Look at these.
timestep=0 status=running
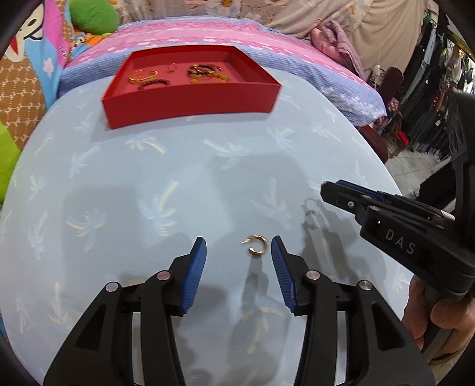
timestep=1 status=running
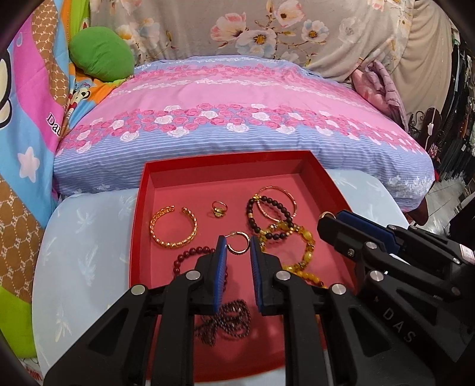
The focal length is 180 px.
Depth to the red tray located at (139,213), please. 0.175 meters
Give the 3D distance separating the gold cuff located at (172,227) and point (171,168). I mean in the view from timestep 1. 0.079 meters
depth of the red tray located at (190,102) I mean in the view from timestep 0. 0.205 meters
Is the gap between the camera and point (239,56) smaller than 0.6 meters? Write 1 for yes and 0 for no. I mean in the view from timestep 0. 1
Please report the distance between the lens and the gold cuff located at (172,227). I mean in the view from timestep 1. 0.212 meters
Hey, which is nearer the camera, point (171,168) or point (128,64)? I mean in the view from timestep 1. Point (171,168)
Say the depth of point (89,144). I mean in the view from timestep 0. 0.172 meters
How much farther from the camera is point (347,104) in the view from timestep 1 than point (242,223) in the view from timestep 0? 0.404 meters
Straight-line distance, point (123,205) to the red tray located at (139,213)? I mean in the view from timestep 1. 0.081 meters
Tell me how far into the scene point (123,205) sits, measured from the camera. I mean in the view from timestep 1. 0.227 meters
